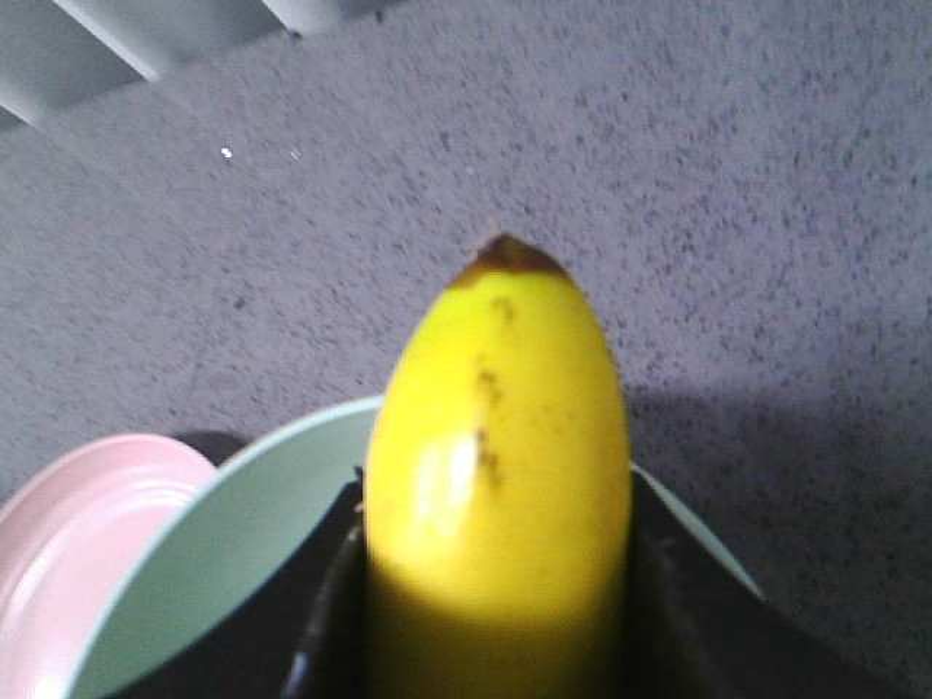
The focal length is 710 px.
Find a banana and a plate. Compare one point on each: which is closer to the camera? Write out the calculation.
Banana: at (497, 516), depth ≈ 8.7 cm
Plate: at (76, 527), depth ≈ 34.9 cm
Compare the depths: 8.7 < 34.9
Closer: banana
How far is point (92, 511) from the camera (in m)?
0.35
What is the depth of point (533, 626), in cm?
8.7
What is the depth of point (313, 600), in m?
0.08
